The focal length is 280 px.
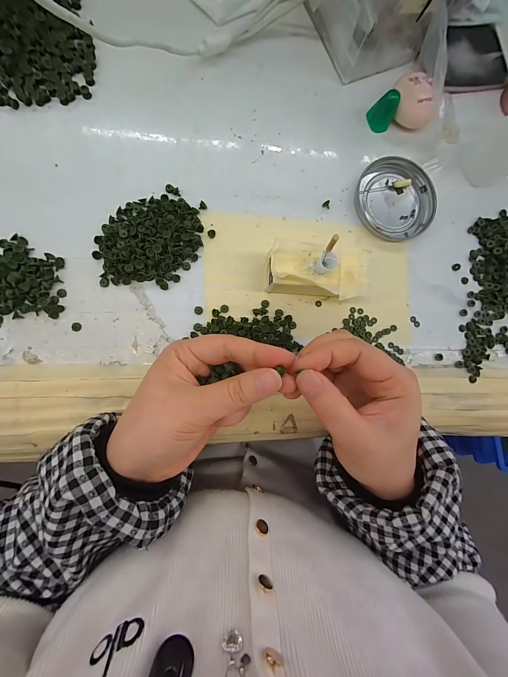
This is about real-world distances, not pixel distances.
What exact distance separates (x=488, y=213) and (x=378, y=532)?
0.318 metres

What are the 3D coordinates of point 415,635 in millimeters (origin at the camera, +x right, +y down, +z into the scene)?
(101, 186, 174)

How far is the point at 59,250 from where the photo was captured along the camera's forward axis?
8.94 inches

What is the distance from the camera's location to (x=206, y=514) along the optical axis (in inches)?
8.45

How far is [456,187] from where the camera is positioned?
289 mm

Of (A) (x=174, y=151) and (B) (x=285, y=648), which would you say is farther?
(A) (x=174, y=151)

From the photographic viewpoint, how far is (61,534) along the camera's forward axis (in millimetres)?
166

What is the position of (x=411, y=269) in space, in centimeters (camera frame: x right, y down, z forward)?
(15.5, -6.8, 27.3)

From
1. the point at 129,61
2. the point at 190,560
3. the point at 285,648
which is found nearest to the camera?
the point at 285,648

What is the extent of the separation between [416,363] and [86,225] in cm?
31.8

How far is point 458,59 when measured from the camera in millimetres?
285

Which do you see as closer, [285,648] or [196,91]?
[285,648]

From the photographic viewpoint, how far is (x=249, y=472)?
0.940 feet

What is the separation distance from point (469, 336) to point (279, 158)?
0.823 feet

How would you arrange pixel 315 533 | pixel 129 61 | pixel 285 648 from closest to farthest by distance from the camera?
1. pixel 285 648
2. pixel 315 533
3. pixel 129 61

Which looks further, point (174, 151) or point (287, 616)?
point (174, 151)

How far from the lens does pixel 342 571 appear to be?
0.652 feet

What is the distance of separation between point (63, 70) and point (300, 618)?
17.47 inches

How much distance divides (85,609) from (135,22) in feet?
1.446

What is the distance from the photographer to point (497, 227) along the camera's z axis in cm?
28.2

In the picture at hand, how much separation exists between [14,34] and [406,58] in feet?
1.164

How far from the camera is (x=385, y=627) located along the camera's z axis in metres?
0.172

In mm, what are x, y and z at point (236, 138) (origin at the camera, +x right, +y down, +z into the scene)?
(-16, -184, 256)
